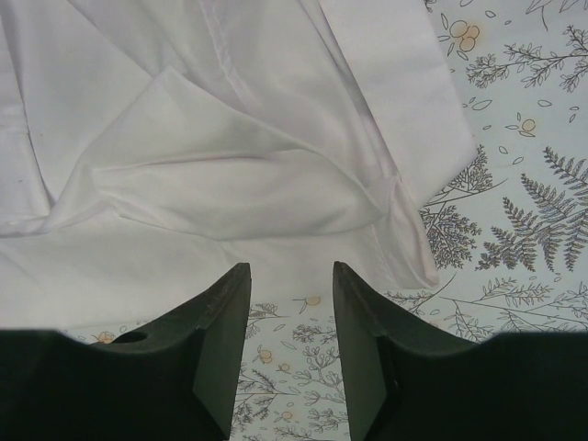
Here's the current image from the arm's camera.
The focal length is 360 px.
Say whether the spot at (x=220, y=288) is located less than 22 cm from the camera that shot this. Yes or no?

yes

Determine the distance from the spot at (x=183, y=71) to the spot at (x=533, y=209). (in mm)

240 mm

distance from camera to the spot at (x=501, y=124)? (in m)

0.218 m

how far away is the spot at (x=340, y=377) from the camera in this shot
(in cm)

29.8 cm

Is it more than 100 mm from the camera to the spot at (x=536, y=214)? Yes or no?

yes

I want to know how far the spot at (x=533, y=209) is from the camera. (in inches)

9.3 in

